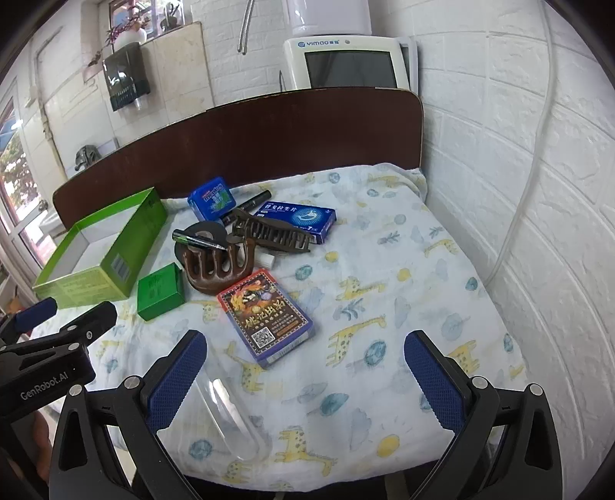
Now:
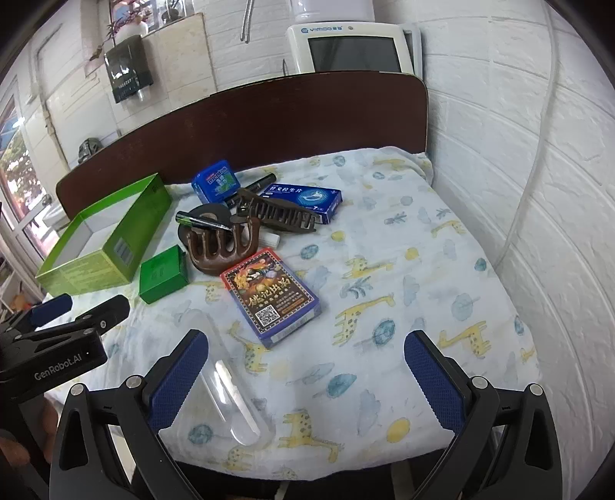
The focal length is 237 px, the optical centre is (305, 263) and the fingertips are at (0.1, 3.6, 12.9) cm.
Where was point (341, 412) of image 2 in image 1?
[334, 429]
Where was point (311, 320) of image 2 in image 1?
[305, 342]
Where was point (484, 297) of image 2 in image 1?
[474, 317]
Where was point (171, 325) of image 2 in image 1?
[169, 343]
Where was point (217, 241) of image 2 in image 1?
[213, 261]
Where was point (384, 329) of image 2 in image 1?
[376, 350]
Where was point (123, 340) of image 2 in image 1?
[122, 356]
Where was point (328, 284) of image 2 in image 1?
[321, 306]
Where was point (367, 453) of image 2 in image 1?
[359, 466]
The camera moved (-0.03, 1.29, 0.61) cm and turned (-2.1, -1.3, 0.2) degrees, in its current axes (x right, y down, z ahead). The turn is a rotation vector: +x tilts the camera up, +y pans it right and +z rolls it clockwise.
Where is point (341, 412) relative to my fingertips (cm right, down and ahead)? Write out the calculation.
In image 1: (334, 429)
Lens distortion: too large to triangulate
Depth by eye ≈ 14.0 cm
Right of the camera ≈ 2.5 cm
Down from the camera ≈ 10.4 cm
Offset = (right, down, depth) − fingertips = (2.5, 10.4, 14.0) − (0.1, 3.6, 12.9) = (2.4, 6.8, 1.1) cm
Between the fingers? no
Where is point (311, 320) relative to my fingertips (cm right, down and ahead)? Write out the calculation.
In image 1: (305, 342)
Lens distortion: too large to triangulate
Depth by eye ≈ 19.6 cm
Right of the camera ≈ 0.5 cm
Down from the camera ≈ 4.9 cm
Offset = (right, down, depth) − fingertips = (0.5, 4.9, 19.6) − (0.1, 3.6, 12.9) = (0.4, 1.3, 6.7) cm
Between the fingers? no
